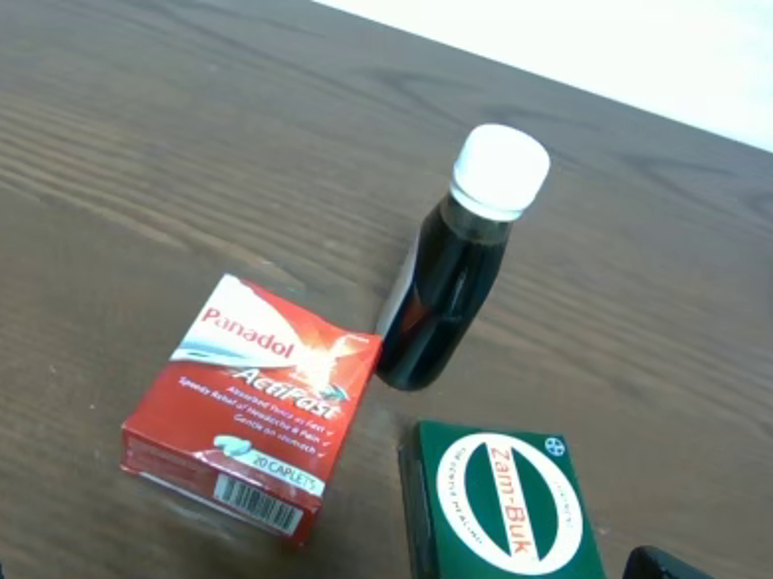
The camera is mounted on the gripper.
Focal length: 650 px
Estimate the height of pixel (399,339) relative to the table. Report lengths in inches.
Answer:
1 inch.
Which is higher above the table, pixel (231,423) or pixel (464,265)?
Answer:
Pixel (464,265).
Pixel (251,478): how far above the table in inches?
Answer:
1 inch.
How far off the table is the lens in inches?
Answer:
9 inches.
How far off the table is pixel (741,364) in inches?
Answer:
0 inches.
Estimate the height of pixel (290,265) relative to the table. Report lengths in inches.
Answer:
0 inches.
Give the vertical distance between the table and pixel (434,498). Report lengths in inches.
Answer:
1 inch.
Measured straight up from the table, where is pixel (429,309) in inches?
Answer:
2 inches.
